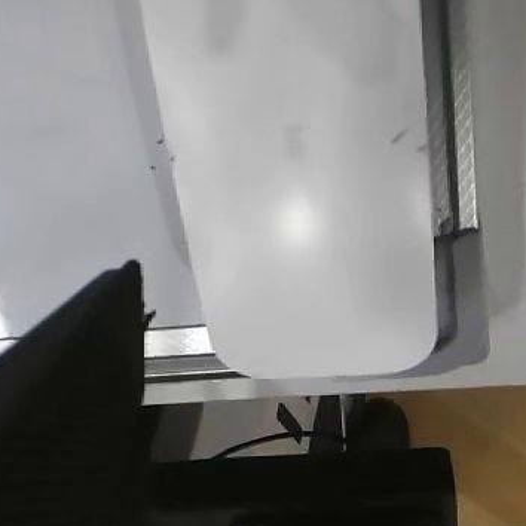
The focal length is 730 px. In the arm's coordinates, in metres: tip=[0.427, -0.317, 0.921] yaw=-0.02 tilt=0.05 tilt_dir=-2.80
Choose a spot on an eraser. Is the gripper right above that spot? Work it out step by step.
Eraser: at (289, 116)
Spot straight below the gripper: (350, 165)
Gap right in the image ≈ -0.014 m
Gap up in the image ≈ 0.012 m
Image right, in the arm's axes = (cos(yaw), sin(yaw)) = (cos(-0.02), sin(-0.02)) = (1.000, -0.020)
Image up, in the arm's axes = (-sin(yaw), cos(yaw)) = (0.020, 1.000)
Move = gap right · image right + gap up · image up = -0.014 · (1.000, -0.020) + 0.012 · (0.020, 1.000) = (-0.014, 0.012) m
Target = tip + move = (0.427, -0.317) + (-0.014, 0.012) = (0.413, -0.305) m
Distance to move = √((-0.014)² + 0.012²) = 0.018 m
Lined up (within 0.02 m)? 0.018 < 0.02, so yes
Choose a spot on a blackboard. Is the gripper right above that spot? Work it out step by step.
Blackboard: at (6, 55)
Spot straight below the gripper: (350, 165)
Gap right in the image ≈ -0.094 m
Gap up in the image ≈ 0.015 m
Image right, in the arm's axes = (cos(yaw), sin(yaw)) = (cos(-0.02), sin(-0.02)) = (1.000, -0.020)
Image up, in the arm's axes = (-sin(yaw), cos(yaw)) = (0.020, 1.000)
Move = gap right · image right + gap up · image up = -0.094 · (1.000, -0.020) + 0.015 · (0.020, 1.000) = (-0.094, 0.017) m
Target = tip + move = (0.427, -0.317) + (-0.094, 0.017) = (0.333, -0.300) m
Distance to move = √((-0.094)² + 0.017²) = 0.096 m
Lined up (within 0.02 m)? 0.096 ≥ 0.02, so no
